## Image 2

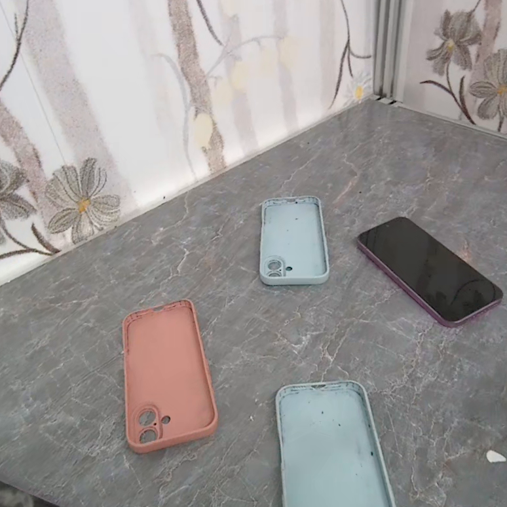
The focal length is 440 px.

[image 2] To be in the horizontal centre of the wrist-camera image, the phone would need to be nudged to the left.
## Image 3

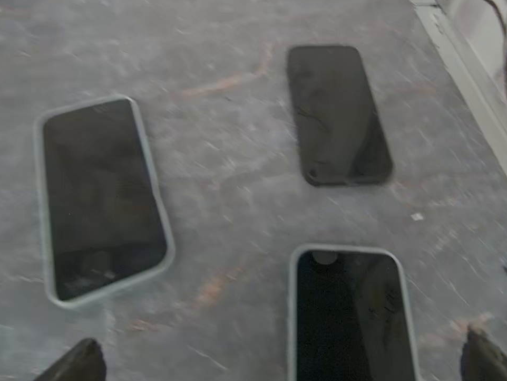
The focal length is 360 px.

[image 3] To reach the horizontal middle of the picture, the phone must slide left.
